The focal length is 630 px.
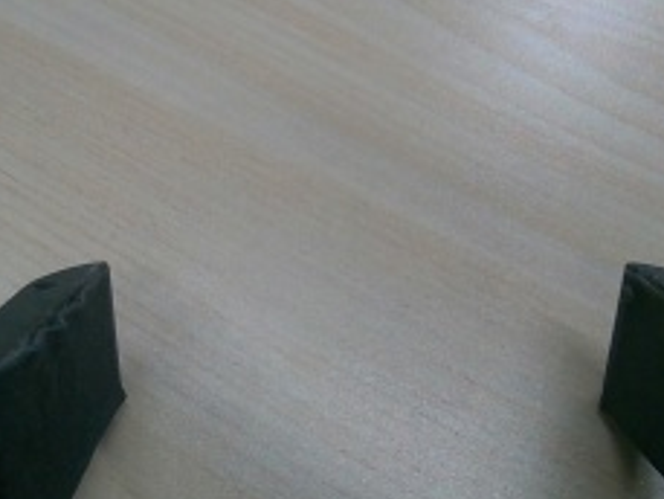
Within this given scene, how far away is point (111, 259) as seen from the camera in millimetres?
115

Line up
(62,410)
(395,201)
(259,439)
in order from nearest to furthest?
(62,410) → (259,439) → (395,201)

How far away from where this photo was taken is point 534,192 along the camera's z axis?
0.411 feet

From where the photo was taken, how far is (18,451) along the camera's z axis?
2.44 inches

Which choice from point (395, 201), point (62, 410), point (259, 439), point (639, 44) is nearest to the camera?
point (62, 410)

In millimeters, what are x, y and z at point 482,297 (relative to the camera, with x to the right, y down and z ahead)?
(27, 9, 114)

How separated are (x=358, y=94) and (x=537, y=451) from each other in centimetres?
7.9

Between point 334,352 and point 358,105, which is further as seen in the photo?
point 358,105

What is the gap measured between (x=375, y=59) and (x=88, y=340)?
92mm

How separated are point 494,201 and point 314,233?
36 millimetres

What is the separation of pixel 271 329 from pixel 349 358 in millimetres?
14

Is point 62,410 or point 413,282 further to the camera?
point 413,282

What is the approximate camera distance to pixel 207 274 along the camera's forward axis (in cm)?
11.4

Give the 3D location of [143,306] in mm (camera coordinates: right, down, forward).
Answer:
(-34, 10, 111)

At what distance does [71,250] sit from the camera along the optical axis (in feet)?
0.378

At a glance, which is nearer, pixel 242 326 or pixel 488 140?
pixel 242 326

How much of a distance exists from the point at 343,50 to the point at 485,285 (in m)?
0.063

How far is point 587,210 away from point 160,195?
83 mm

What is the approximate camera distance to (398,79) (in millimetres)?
138

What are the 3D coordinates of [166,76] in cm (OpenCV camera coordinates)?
(-3.6, -3.8, 13.6)

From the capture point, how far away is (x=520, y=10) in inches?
5.89

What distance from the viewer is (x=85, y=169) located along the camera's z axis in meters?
0.124

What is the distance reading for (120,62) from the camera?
13.8 cm
